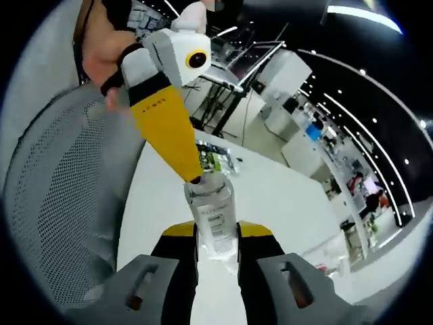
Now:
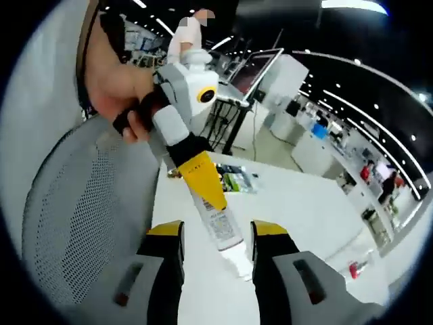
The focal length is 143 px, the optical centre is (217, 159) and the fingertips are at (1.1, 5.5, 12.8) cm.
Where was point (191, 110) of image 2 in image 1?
[179, 77]
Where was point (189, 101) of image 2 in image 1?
[176, 64]
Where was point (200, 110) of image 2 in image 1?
[190, 78]
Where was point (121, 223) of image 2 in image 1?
[100, 191]
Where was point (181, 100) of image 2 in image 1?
[167, 63]
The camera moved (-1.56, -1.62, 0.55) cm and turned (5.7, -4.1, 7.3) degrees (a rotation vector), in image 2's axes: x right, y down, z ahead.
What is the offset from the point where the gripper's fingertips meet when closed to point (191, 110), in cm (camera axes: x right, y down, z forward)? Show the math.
Same point in image 1: (179, 77)
Lens distortion: too large to triangulate
Depth ≈ 17.7 cm
Right of the camera ≈ -3.4 cm
Down from the camera ≈ -6.4 cm
From the fingertips = (right, down, depth) - fingertips = (-3.4, -6.4, 17.7) - (1.1, 5.5, 12.8) = (-4.5, -11.9, 4.9) cm
Would closing now pinch that exact spot? no
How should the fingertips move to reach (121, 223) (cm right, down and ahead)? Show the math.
Same point in image 1: (100, 191)
Lens distortion: too large to triangulate
Depth ≈ 19.8 cm
Right of the camera ≈ -17.5 cm
Down from the camera ≈ 11.7 cm
From the fingertips = (right, down, depth) - fingertips = (-17.5, 11.7, 19.8) - (1.1, 5.5, 12.8) = (-18.6, 6.2, 7.0) cm
Would closing now pinch that exact spot? no
